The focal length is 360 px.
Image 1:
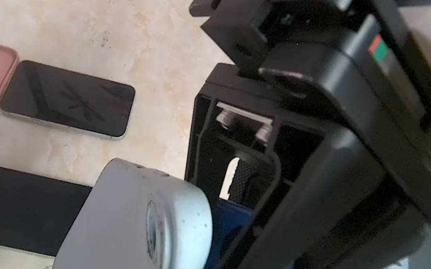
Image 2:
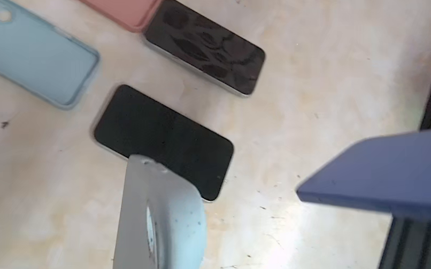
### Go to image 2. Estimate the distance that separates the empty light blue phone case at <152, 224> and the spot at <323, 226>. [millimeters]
360 mm.

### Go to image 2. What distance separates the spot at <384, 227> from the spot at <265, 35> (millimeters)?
259 mm.

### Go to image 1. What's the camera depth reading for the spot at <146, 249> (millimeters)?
107 mm.

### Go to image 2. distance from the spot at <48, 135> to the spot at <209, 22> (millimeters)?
232 mm.

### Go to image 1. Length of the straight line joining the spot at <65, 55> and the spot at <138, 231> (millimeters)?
378 mm.

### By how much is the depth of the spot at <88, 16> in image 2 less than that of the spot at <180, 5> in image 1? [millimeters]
124 mm.

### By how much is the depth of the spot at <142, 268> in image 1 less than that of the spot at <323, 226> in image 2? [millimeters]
320 mm.

